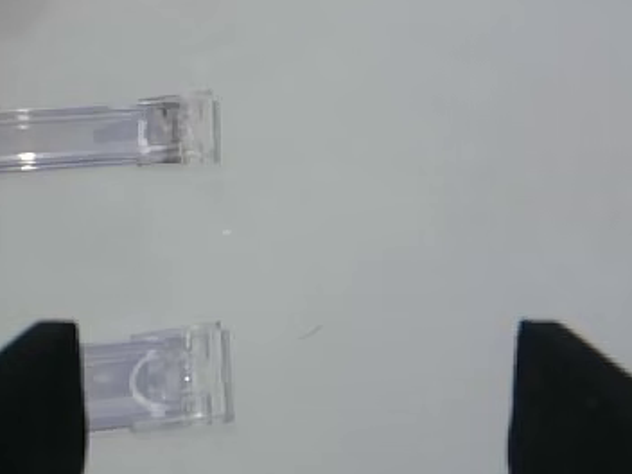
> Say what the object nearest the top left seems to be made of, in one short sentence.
It seems to be made of clear plastic.
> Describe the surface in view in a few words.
A plain, pale grey surface
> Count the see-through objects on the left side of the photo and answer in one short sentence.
There are two see-through objects.
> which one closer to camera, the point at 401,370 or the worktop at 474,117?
the point at 401,370
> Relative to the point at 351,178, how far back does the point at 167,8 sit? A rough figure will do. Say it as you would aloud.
sixty millimetres
